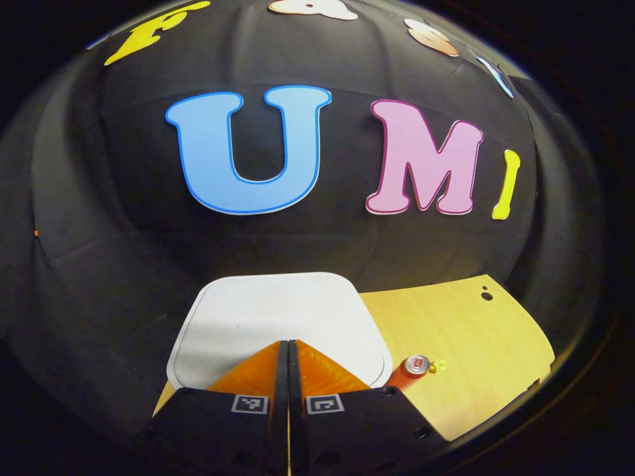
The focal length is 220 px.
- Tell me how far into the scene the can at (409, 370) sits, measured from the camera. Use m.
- Approximately 0.294 m.
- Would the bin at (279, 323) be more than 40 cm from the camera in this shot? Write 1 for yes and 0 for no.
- 0
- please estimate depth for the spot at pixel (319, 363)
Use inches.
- Approximately 4.2 in.
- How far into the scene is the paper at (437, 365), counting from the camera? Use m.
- Approximately 0.375 m.
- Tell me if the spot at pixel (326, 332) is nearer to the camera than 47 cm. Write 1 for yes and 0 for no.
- 1
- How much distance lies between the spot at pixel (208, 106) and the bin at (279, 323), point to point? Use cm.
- Approximately 44.1 cm.
